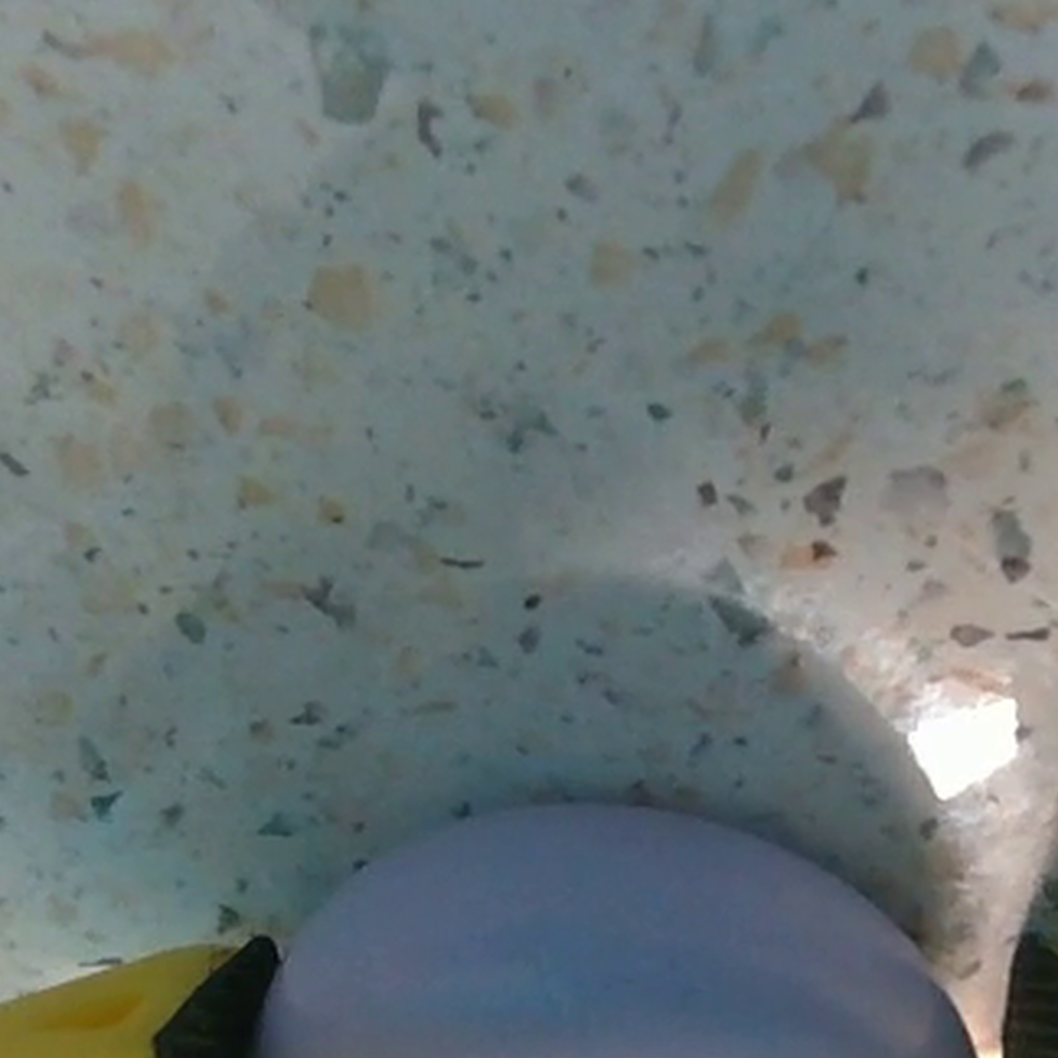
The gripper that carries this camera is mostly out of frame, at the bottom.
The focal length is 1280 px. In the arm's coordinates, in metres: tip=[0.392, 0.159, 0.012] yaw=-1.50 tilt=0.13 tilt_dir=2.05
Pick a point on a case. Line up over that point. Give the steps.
Case: pixel (609, 997)
Spot straight below the gripper: (647, 1010)
Gap right in the image ≈ -0.001 m
Gap up in the image ≈ 0.015 m
Image right, in the arm's axes = (cos(yaw), sin(yaw)) = (cos(-1.50), sin(-1.50)) = (0.071, -0.997)
Image up, in the arm's axes = (-sin(yaw), cos(yaw)) = (0.997, 0.071)
Move = gap right × image right + gap up × image up = -0.001 × (0.071, -0.997) + 0.015 × (0.997, 0.071) = (0.015, 0.002) m
New position = tip + move = (0.392, 0.159) + (0.015, 0.002) = (0.407, 0.161) m
Length of the move = √(0.015² + 0.002²) = 0.015 m
Lined up to begin with (within 0.02 m)? 0.015 < 0.02, so yes
